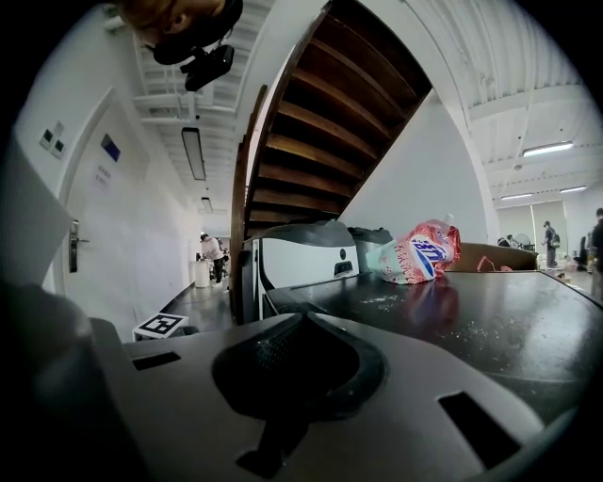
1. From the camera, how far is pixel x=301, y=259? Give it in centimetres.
about 56.7 centimetres
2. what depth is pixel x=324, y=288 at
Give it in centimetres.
about 33.5 centimetres
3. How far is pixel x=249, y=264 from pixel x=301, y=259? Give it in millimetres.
about 393 millimetres
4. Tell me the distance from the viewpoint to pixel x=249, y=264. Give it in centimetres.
about 80.1 centimetres
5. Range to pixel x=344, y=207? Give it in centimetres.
about 197.3 centimetres
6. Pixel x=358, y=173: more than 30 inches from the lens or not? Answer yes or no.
yes
